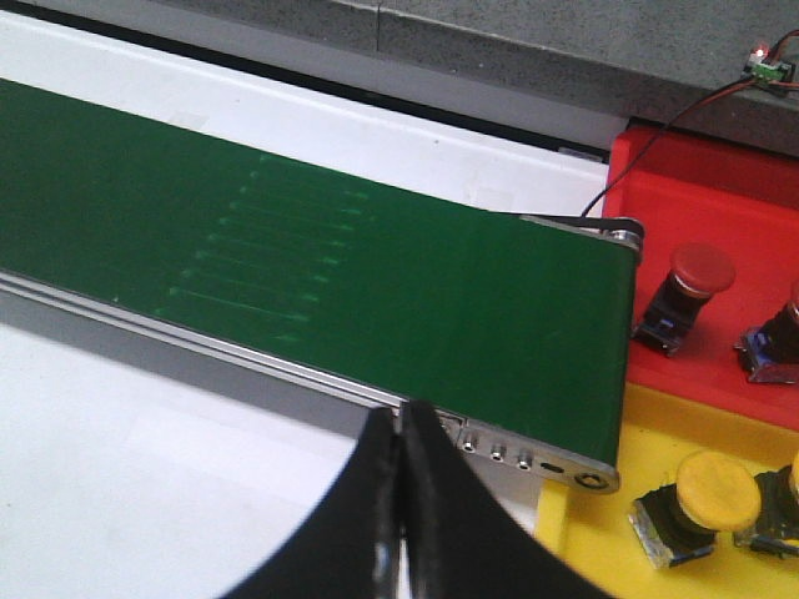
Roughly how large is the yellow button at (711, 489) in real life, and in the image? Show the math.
Physical size ≈ 3.9 cm
Edges: (676, 487), (760, 494)
Apparent size = √((760 - 676)² + (494 - 487)²) = 84 px
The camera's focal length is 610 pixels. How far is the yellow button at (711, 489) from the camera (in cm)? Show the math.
Distance from the camera = focal length · physical size / apparent size = 610 · 3.9 / 84 = 28.3 cm
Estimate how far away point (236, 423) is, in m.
0.379
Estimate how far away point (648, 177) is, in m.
0.532
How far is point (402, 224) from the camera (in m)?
0.391
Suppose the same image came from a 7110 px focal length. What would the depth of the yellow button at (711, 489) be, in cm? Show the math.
Distance from the camera = focal length · physical size / apparent size = 7110 · 3.9 / 84 = 330.1 cm
